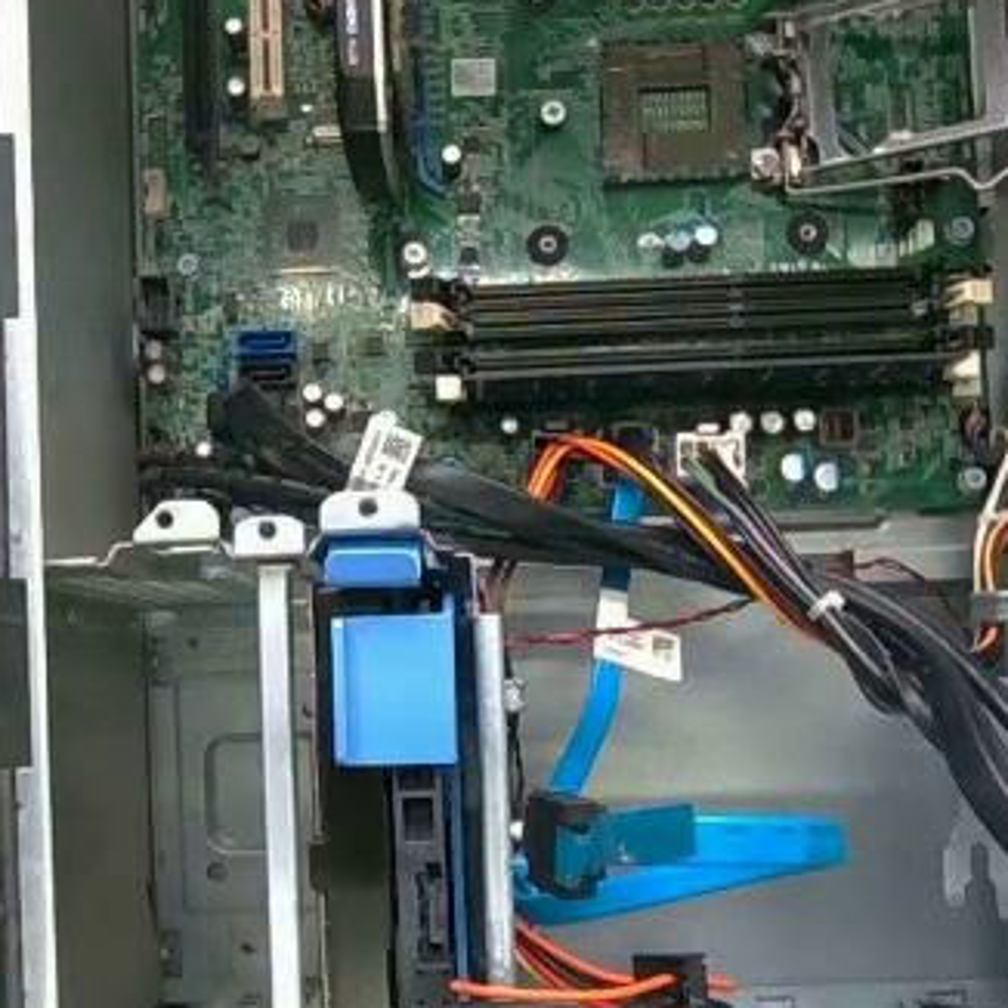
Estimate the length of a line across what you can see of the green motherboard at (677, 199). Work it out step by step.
Actual size ≈ 24.1 cm
Edges: (140, 199), (978, 199)
Size in pixels = 978 - 140 = 838 px
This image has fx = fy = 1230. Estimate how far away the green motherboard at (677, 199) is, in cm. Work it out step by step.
Depth = focal length × actual size / size in pixels = 1230 × 24.1 / 838 = 35.4 cm
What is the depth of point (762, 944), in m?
0.366
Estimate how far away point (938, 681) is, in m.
0.277
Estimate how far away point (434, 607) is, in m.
0.226
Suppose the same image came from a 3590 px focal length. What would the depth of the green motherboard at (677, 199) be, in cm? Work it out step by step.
Depth = focal length × actual size / size in pixels = 3590 × 24.1 / 838 = 103.2 cm
